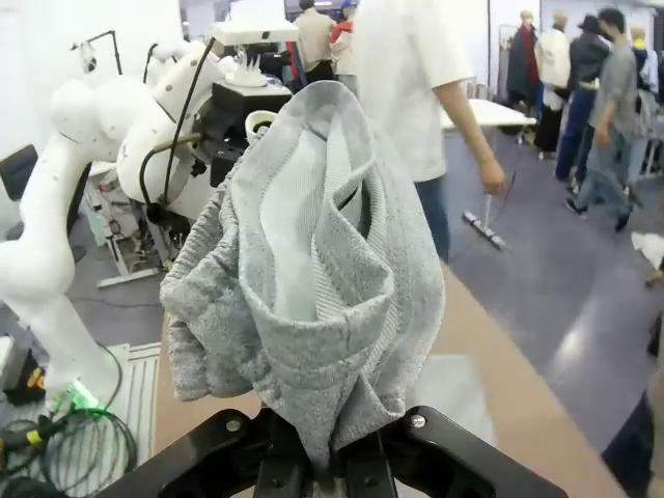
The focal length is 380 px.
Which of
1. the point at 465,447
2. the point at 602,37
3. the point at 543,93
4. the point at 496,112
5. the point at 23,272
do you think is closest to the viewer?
the point at 465,447

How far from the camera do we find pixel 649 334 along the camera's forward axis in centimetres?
151.6

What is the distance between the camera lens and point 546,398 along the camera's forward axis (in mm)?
471

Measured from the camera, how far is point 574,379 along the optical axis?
1425 millimetres

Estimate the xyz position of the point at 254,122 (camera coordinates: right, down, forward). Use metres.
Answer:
(-0.065, -0.113, 0.292)

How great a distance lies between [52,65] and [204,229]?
4.198 meters

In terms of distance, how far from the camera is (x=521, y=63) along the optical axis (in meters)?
3.335

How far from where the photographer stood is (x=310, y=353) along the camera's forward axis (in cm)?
8.4

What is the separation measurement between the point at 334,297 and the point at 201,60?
28.2 cm

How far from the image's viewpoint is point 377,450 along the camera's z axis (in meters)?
0.089

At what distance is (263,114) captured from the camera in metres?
0.298

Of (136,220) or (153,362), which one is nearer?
(153,362)

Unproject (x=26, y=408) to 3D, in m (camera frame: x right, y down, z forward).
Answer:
(-0.770, 0.372, 0.662)

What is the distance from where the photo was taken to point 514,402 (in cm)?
47.8

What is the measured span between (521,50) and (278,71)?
2.655m

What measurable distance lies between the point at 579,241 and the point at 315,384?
2811 millimetres

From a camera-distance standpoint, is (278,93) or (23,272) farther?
(23,272)

